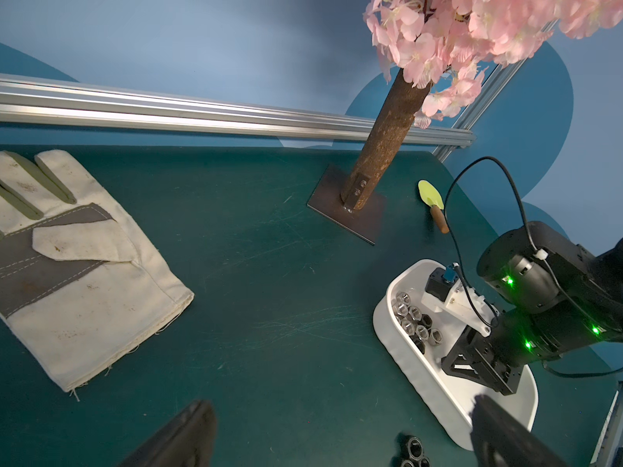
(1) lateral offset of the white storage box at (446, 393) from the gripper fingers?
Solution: Right: 124 millimeters.
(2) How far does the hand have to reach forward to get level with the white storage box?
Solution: 143 millimeters.
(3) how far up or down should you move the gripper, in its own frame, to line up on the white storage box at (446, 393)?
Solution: Down: 195 millimeters.
